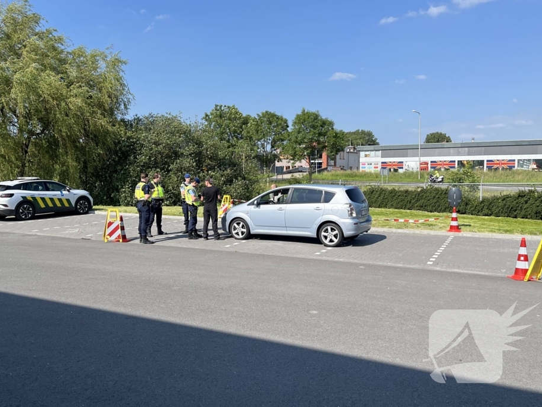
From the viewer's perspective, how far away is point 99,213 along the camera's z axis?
19.8 meters

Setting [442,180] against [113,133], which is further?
[442,180]

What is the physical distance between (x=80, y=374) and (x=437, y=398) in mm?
3056

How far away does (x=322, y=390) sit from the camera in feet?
12.6

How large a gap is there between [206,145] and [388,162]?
55920mm

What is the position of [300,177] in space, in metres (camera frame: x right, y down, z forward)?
(3.43, -3.02, 54.72)

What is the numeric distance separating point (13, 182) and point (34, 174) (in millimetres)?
6002

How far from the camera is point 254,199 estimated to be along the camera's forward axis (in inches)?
512

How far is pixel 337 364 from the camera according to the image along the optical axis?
436cm

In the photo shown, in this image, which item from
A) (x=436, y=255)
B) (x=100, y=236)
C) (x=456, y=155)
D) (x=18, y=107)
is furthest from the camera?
(x=456, y=155)

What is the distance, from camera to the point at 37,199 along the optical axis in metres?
17.6

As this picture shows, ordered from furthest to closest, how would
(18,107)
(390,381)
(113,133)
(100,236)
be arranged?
(113,133), (18,107), (100,236), (390,381)

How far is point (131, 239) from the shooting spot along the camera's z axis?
13.0 meters

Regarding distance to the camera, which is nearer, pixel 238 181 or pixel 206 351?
pixel 206 351

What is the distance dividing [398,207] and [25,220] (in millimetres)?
17974

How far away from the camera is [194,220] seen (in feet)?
43.4

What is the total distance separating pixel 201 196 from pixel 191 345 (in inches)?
339

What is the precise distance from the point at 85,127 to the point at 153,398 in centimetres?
2221

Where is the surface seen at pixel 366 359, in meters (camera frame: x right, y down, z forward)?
(0.92, 1.51, 4.49)

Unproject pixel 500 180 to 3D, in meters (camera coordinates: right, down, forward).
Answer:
(20.08, -2.03, 40.94)

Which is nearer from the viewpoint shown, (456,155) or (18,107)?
(18,107)

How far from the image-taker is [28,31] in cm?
2323

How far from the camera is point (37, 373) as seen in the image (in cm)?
408
